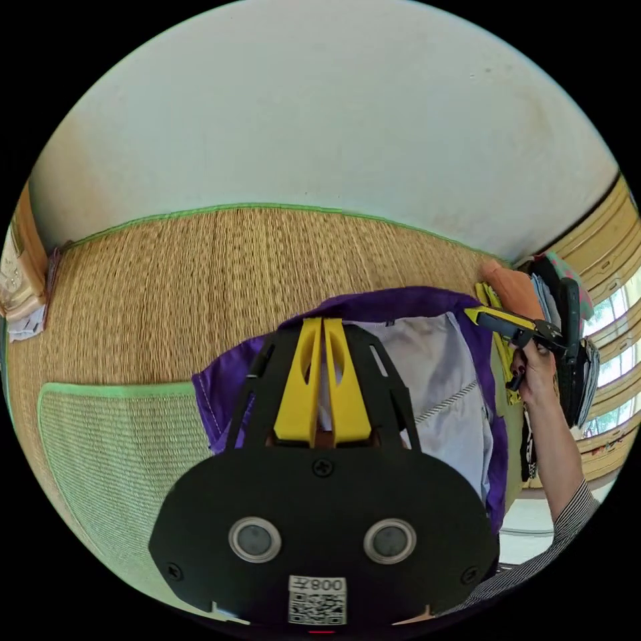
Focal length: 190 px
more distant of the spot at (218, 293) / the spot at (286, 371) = The spot at (218, 293).
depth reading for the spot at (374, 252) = 11.5 in.
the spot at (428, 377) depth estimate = 8.7 in.
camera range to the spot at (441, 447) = 7.6 in.
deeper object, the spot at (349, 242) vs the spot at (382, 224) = The spot at (382, 224).
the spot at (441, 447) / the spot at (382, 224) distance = 15.5 in.
